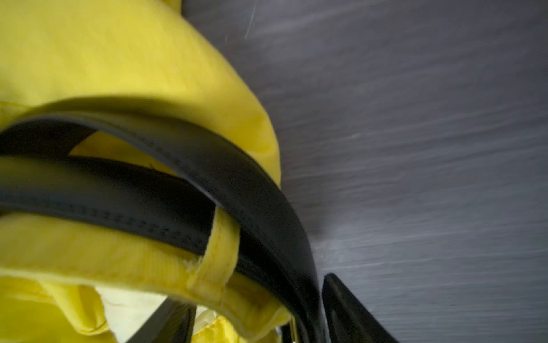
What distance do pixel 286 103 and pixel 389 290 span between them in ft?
0.450

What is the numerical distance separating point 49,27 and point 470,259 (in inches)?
9.79

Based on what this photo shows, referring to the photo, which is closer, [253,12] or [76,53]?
[76,53]

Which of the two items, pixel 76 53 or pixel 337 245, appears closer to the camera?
pixel 76 53

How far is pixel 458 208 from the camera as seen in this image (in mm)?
118

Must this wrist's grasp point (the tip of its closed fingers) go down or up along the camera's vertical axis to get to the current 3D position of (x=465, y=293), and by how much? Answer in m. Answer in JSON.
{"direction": "down", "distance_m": 0.022}

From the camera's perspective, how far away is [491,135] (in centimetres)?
11.0

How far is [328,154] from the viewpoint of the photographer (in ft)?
0.408

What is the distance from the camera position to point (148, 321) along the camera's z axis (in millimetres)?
64

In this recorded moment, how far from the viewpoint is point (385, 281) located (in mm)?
131

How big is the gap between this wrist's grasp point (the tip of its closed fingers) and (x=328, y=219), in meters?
0.059

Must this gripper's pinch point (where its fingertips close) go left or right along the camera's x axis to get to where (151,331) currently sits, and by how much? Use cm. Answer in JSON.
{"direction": "left", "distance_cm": 3.6}

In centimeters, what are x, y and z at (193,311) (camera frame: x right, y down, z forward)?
(-2.8, 5.1, 7.5)

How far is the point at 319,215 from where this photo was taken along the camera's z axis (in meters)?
0.131

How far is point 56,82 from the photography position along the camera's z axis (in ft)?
0.273

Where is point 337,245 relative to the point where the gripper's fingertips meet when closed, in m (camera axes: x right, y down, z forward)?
(0.050, -0.004, 0.037)

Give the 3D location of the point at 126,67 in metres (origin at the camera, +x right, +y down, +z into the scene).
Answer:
(-0.058, -0.041, 0.081)

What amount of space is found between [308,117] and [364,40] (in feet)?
0.167

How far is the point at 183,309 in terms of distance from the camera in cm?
7.0

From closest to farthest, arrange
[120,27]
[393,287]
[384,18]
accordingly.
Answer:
[120,27], [384,18], [393,287]

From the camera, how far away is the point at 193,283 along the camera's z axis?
0.193 feet

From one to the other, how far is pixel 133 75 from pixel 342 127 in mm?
112

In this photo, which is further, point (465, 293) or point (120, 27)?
point (465, 293)

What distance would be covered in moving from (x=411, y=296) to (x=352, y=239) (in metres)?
0.053

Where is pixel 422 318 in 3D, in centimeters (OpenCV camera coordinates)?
(10.7, 9.2, 13.0)

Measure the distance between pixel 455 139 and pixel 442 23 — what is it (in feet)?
0.199

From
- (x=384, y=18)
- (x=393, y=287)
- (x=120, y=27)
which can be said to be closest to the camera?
(x=120, y=27)
